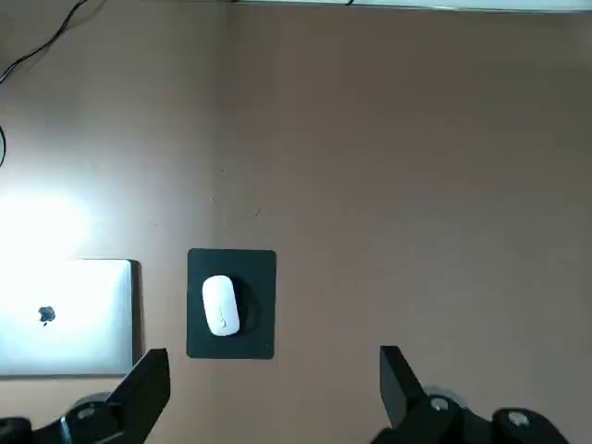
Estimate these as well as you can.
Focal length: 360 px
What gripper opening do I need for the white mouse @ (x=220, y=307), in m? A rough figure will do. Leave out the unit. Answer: 0.06
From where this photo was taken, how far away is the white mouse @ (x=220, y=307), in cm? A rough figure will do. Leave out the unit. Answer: 64
